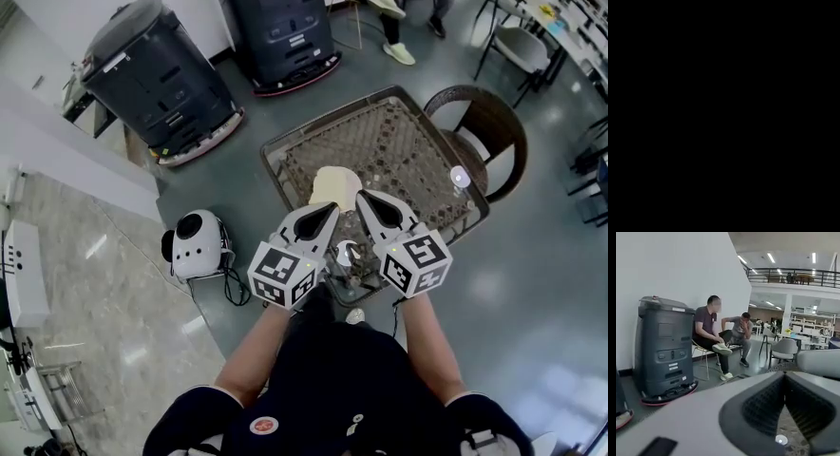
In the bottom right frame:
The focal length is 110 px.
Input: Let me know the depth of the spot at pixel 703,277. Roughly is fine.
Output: From where the picture was taken, the spot at pixel 703,277 is about 2.0 m away.
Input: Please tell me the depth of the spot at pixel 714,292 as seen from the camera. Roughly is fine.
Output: Seen from the camera, the spot at pixel 714,292 lies at a depth of 2.4 m.
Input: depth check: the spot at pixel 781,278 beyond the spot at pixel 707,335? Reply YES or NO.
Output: YES.
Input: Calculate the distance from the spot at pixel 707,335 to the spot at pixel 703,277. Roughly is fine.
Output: The distance from the spot at pixel 707,335 to the spot at pixel 703,277 is 1.1 m.
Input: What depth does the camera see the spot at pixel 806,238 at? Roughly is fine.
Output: Along the camera's viewing axis, the spot at pixel 806,238 is 3.1 m out.
